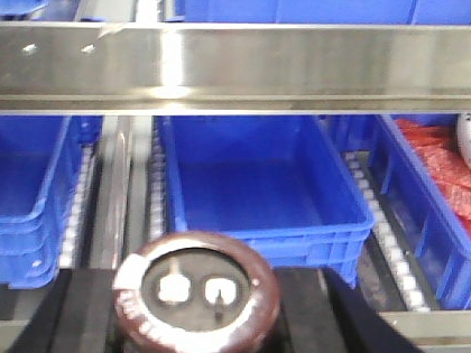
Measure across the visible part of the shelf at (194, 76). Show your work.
True size: about 9.3 cm
Opposite edges: (194, 25), (194, 111)
Size in pixels = 111 - 25 = 86 px
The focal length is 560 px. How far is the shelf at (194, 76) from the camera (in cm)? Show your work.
Distance = focal length * true size / size in pixels = 560 * 9.3 / 86 = 60.6 cm
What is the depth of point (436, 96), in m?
0.618
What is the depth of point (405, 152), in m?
1.063
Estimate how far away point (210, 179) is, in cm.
124.5
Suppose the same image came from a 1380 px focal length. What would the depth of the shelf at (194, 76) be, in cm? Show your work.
Distance = focal length * true size / size in pixels = 1380 * 9.3 / 86 = 149.2 cm
